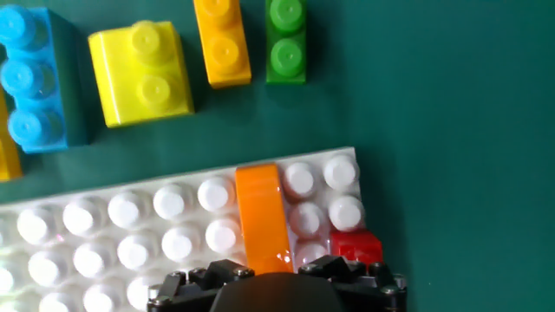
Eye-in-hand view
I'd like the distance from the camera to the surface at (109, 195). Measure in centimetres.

I'd say 29.9 cm.

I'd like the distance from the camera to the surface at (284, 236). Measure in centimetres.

I'd say 28.2 cm.

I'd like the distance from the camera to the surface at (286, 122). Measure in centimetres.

I'd say 32.8 cm.

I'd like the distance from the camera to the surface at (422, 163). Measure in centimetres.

I'd say 34.0 cm.

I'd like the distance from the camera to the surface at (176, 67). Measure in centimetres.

I'd say 28.0 cm.

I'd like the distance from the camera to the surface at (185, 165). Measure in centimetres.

I'd say 32.5 cm.

